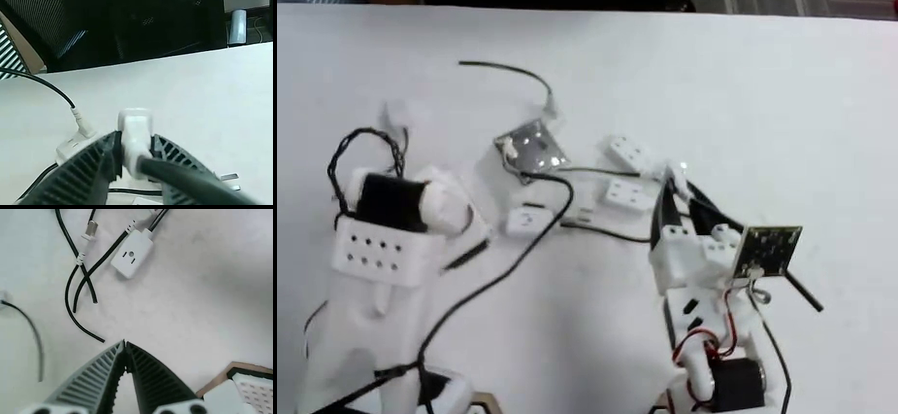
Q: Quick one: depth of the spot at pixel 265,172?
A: Approximately 282 millimeters.
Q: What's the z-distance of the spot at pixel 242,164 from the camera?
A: About 295 millimeters from the camera.
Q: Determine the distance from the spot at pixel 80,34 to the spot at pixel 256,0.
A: It comes to 1637 millimeters.
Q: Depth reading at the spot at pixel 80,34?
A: 674 millimeters or so.
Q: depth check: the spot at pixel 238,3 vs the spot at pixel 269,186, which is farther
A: It would be the spot at pixel 238,3.
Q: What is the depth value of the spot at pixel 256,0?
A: 1954 millimeters or so.
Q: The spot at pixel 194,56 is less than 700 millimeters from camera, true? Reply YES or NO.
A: YES
